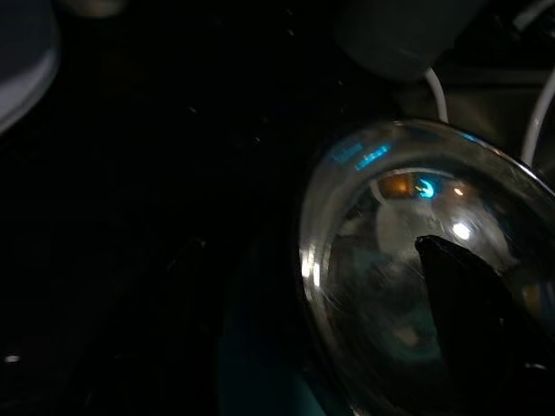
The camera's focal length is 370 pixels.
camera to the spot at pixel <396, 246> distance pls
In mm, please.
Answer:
153
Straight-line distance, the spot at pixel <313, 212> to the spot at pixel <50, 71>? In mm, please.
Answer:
204
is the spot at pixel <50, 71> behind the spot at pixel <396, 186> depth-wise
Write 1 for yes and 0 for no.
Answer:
1
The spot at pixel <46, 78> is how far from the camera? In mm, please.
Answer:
228
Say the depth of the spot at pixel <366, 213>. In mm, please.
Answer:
154
